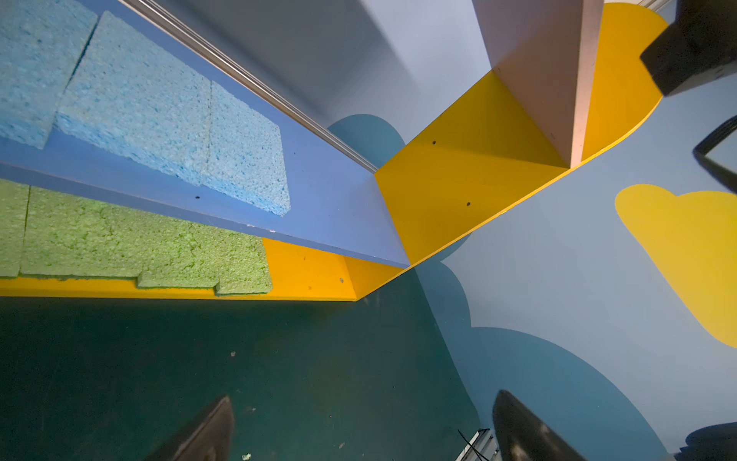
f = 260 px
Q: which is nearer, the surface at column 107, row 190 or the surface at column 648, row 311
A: The surface at column 107, row 190 is the nearer one.
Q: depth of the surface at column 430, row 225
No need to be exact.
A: Somewhere near 436 mm.
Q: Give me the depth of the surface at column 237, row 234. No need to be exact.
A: The depth is 336 mm.
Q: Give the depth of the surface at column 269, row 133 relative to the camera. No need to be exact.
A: Roughly 276 mm.
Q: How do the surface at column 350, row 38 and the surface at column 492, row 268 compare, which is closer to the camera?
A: The surface at column 350, row 38 is closest.
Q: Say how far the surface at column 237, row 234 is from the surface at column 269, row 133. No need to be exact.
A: The distance is about 130 mm.
